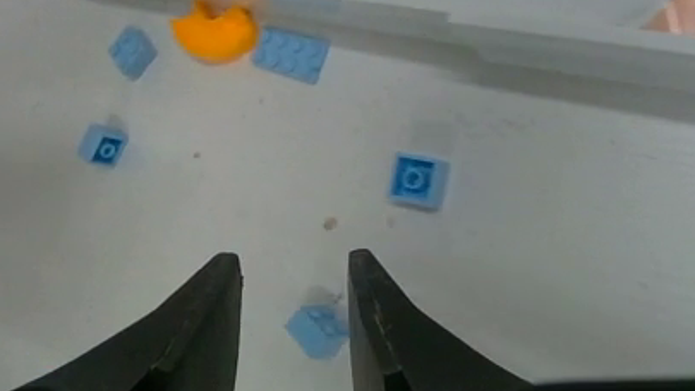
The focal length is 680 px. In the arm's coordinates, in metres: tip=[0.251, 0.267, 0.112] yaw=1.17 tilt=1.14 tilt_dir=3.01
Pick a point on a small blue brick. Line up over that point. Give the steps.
Small blue brick: pixel (289, 54)
Where the gripper would land: (439, 280)
Gap right in the picture ≈ -0.053 m
Gap up in the picture ≈ 0.087 m
Picture right, in the arm's axes = (cos(yaw), sin(yaw)) = (cos(1.17), sin(1.17)) = (0.390, 0.921)
Picture up, in the arm's axes = (-sin(yaw), cos(yaw)) = (-0.921, 0.390)
Move = gap right · picture right + gap up · picture up = -0.053 · (0.390, 0.921) + 0.087 · (-0.921, 0.390) = (-0.101, -0.015) m
New position = tip + move = (0.251, 0.267) + (-0.101, -0.015) = (0.150, 0.252) m
Length of the move = √((-0.101)² + (-0.015)²) = 0.102 m
Lined up before the move (within 0.02 m)? 0.102 ≥ 0.02, so no
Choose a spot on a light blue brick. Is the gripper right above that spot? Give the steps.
Light blue brick: pixel (316, 326)
Where the gripper would land: (439, 280)
Gap right in the picture ≈ -0.039 m
Gap up in the picture ≈ -0.015 m
Picture right, in the arm's axes = (cos(yaw), sin(yaw)) = (cos(1.17), sin(1.17)) = (0.390, 0.921)
Picture up, in the arm's axes = (-sin(yaw), cos(yaw)) = (-0.921, 0.390)
Move = gap right · picture right + gap up · picture up = -0.039 · (0.390, 0.921) + (-0.015) · (-0.921, 0.390) = (-0.001, -0.042) m
New position = tip + move = (0.251, 0.267) + (-0.001, -0.042) = (0.250, 0.225) m
Length of the move = √((-0.001)² + (-0.042)²) = 0.042 m
Lined up (within 0.02 m)? 0.042 ≥ 0.02, so no
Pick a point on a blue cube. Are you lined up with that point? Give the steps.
Blue cube: pixel (419, 182)
Where the gripper would land: (439, 280)
Gap right in the picture ≈ -0.001 m
Gap up in the picture ≈ 0.031 m
Picture right, in the arm's axes = (cos(yaw), sin(yaw)) = (cos(1.17), sin(1.17)) = (0.390, 0.921)
Picture up, in the arm's axes = (-sin(yaw), cos(yaw)) = (-0.921, 0.390)
Move = gap right · picture right + gap up · picture up = -0.001 · (0.390, 0.921) + 0.031 · (-0.921, 0.390) = (-0.029, 0.011) m
New position = tip + move = (0.251, 0.267) + (-0.029, 0.011) = (0.222, 0.278) m
Length of the move = √((-0.029)² + 0.011²) = 0.031 m
Lined up (within 0.02 m)? 0.031 ≥ 0.02, so no
